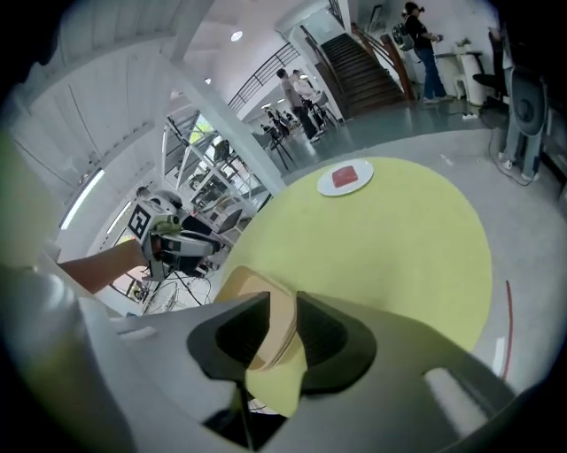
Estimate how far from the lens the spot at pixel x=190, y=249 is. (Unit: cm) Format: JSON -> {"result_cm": 22.2}
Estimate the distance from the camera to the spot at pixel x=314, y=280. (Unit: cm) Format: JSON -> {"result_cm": 21.4}
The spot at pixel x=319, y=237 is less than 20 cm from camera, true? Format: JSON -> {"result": false}
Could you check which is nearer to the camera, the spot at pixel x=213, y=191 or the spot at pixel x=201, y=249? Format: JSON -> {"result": "spot at pixel x=201, y=249"}
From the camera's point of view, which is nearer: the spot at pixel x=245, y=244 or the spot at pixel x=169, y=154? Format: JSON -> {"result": "spot at pixel x=245, y=244"}
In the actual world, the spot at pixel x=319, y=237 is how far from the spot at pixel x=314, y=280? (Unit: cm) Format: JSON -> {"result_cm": 8.8}
